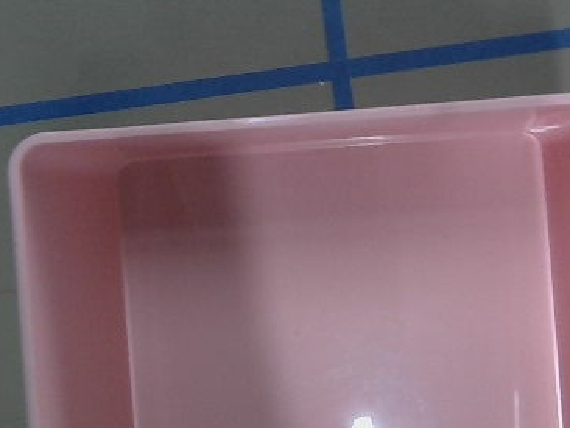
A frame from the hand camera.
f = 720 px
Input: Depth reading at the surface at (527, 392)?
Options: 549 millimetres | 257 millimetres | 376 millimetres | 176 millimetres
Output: 376 millimetres
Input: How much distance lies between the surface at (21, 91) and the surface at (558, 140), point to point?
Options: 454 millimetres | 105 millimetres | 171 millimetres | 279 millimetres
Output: 279 millimetres
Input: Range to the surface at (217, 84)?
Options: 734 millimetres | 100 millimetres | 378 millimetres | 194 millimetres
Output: 378 millimetres
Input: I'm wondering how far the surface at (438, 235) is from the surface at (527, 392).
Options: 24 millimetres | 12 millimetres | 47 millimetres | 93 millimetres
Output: 93 millimetres
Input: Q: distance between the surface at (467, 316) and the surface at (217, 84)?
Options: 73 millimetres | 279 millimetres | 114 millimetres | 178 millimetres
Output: 178 millimetres
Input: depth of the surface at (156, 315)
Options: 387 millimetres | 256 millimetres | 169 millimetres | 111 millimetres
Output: 387 millimetres
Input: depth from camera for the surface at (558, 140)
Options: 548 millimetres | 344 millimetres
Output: 344 millimetres
